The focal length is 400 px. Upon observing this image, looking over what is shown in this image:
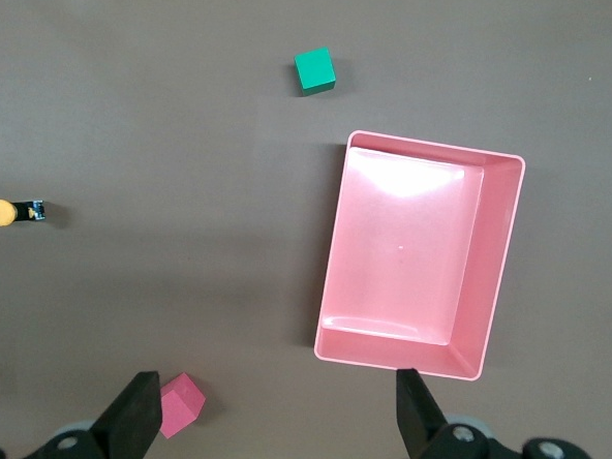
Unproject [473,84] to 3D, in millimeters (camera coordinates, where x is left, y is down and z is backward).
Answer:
(-258, -223, -610)

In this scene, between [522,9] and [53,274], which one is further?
[53,274]

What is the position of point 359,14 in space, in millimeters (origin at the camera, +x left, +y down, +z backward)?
(-80, -323, -599)

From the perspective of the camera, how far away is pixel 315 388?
67.0cm

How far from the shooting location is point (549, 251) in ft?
2.106

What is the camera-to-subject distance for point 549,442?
95 mm

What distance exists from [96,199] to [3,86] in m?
0.219

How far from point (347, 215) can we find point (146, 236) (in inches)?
12.77

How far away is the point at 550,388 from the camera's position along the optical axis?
670 mm

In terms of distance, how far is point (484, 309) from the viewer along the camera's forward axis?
58.0cm

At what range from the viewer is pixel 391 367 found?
22.24 inches

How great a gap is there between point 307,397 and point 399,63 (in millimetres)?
558

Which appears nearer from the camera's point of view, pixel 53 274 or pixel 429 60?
pixel 429 60

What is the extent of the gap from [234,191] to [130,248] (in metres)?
0.192

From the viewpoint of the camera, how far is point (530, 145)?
0.621 m

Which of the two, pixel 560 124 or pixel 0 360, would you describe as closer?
pixel 560 124

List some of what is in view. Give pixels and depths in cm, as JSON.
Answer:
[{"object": "green cube", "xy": [314, 70], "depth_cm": 56.5}, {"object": "red cube", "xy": [183, 403], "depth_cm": 60.5}]

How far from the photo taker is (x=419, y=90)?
2.009 ft
